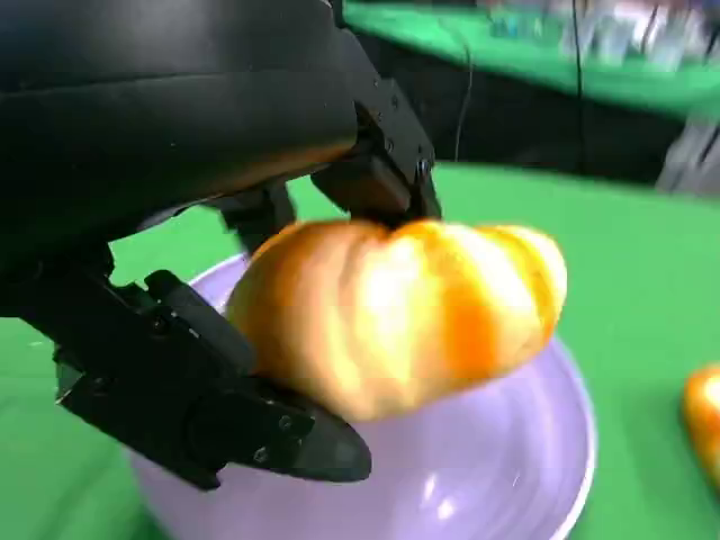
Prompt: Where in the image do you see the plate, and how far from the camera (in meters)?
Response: x=495, y=473, 0.18m

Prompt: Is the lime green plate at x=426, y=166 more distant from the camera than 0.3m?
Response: not found

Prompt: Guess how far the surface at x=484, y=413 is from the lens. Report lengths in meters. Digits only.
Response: 0.20

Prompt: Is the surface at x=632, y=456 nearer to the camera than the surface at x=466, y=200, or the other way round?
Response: surface at x=632, y=456

